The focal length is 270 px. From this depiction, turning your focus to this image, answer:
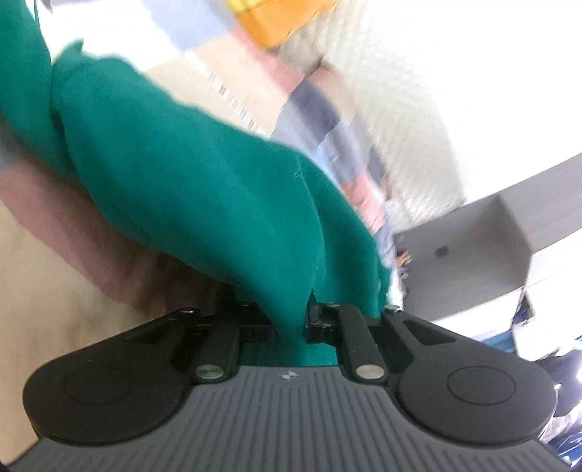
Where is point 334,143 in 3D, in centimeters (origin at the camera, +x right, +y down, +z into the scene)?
(13.2, -26.1, 81.5)

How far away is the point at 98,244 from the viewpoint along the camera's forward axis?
162mm

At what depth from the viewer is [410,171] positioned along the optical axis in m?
1.244

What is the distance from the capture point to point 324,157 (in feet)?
2.658

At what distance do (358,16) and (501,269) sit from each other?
1.611 metres

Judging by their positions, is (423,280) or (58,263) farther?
(423,280)

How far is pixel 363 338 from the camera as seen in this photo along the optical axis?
78 mm

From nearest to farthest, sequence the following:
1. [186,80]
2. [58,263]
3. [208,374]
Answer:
[208,374] < [58,263] < [186,80]

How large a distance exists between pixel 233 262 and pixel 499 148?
167.5 centimetres

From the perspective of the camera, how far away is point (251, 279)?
9.9 cm

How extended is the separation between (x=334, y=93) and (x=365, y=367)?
0.994 meters

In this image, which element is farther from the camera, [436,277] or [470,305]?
[436,277]

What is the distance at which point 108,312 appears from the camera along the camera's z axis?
0.154 metres

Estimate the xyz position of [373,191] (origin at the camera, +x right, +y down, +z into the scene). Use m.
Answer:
(0.295, -0.128, 0.954)

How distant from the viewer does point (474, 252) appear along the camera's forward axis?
1554 mm

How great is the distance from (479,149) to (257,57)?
125.4 centimetres

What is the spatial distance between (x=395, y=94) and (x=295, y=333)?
1.178 metres

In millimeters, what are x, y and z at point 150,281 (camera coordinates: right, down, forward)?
(-108, 41, 186)

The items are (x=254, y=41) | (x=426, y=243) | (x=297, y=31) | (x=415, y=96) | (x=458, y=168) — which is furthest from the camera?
(x=426, y=243)

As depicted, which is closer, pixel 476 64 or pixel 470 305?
pixel 476 64

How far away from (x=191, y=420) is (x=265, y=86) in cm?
68.5

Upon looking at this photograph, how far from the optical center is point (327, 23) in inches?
32.45

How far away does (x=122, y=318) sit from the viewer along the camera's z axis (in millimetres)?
161
